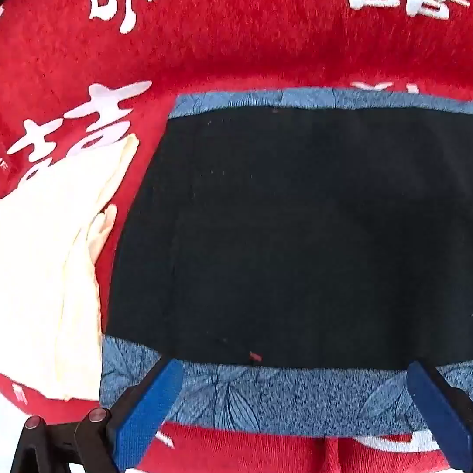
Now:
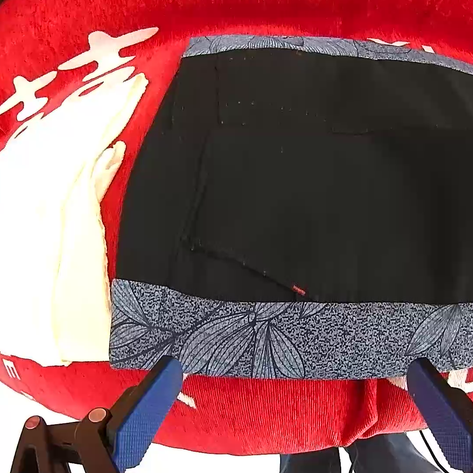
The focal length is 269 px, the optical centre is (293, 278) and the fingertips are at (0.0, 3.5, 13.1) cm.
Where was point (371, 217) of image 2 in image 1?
[328, 289]
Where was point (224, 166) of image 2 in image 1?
[194, 241]
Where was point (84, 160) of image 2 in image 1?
[80, 224]
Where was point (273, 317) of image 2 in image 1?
[232, 380]
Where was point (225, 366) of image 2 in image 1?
[191, 417]
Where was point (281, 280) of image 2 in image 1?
[239, 348]
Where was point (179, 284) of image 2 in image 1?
[156, 345]
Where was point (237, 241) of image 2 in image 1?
[202, 312]
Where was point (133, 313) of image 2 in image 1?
[118, 365]
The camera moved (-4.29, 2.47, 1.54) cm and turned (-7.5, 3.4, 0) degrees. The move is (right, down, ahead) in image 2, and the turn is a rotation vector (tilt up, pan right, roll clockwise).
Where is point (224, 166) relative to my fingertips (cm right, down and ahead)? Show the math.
Match in image 1: (194, 241)
Lens distortion: noticeable, but triangulation still works here
Without the rotation = (194, 241) rotated by (7.5, -3.4, 0) degrees = (172, 203)
Parallax in x = 172 − 224 = -52 px
Pixels from centre = 172 − 293 = -121 px
Depth = (focal length × move right − pixels from centre × move ahead) ÷ parallax = (269 × (-4.29) − (-121) × 1.54) ÷ (-52) = (-1154.01 − (-186.34)) ÷ (-52) = -967.67 ÷ (-52) = 18.6 cm
Right of the camera ≈ -5.2 cm
Down from the camera ≈ -8.4 cm
From the fingertips = (right, down, depth) − fingertips = (-5.2, -8.4, 18.6) − (0.0, 3.5, 13.1) = (-5.2, -11.9, 5.5) cm
Is that point where the fingertips would close? no
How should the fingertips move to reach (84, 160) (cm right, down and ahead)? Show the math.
Match in image 1: (80, 224)
Lens distortion: noticeable, but triangulation still works here
Without the rotation = (80, 224) rotated by (7.5, -3.4, 0) degrees = (44, 182)
Parallax in x = 44 − 84 = -40 px
Pixels from centre = 44 − 293 = -249 px
Depth = (focal length × move right − pixels from centre × move ahead) ÷ parallax = (269 × (-4.29) − (-249) × 1.54) ÷ (-40) = (-1154.01 − (-383.46)) ÷ (-40) = -770.55 ÷ (-40) = 19.3 cm
Right of the camera ≈ -21.4 cm
Down from the camera ≈ -12.2 cm
From the fingertips = (right, down, depth) − fingertips = (-21.4, -12.2, 19.3) − (0.0, 3.5, 13.1) = (-21.4, -15.7, 6.2) cm
Is that point where the fingertips would close? no
